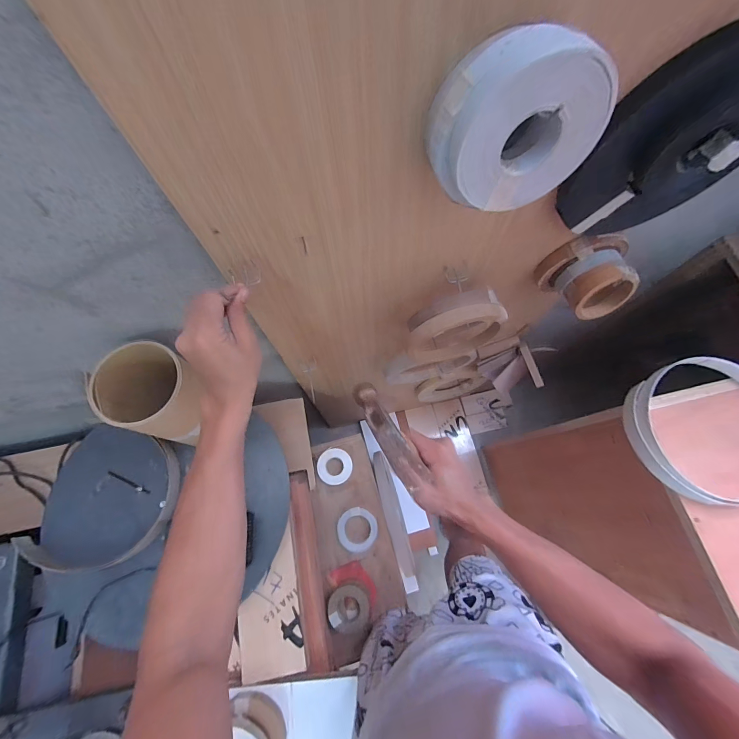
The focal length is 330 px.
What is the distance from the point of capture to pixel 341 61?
246 mm

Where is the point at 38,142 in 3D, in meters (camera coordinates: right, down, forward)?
(-0.272, -0.186, 0.273)

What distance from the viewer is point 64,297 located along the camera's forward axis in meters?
0.441

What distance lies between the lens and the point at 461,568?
729 mm

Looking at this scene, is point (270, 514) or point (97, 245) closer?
point (97, 245)

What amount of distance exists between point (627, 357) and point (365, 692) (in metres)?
1.134

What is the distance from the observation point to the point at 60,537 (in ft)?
2.164

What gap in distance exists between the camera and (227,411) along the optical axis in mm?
366

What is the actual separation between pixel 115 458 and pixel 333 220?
2.260 ft

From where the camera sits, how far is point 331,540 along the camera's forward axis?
0.821 metres

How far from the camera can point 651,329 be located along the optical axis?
94.5 centimetres

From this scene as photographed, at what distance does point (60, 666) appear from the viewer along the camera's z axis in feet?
2.395

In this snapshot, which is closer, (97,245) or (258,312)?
(97,245)

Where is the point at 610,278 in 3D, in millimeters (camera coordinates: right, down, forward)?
(369, -139, 510)

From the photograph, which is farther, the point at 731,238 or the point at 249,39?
the point at 731,238

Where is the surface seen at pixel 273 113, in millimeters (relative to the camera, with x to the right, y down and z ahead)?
(-78, -209, 272)

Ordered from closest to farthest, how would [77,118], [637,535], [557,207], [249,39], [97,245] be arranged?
[249,39] → [77,118] → [97,245] → [557,207] → [637,535]

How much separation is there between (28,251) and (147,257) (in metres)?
0.109

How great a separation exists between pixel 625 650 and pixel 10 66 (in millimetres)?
711

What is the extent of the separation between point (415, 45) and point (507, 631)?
0.727m

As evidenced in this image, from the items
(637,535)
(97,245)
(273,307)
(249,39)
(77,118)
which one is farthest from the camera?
(637,535)

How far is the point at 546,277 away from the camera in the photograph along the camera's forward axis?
58.3 centimetres

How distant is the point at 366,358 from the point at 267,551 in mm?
470
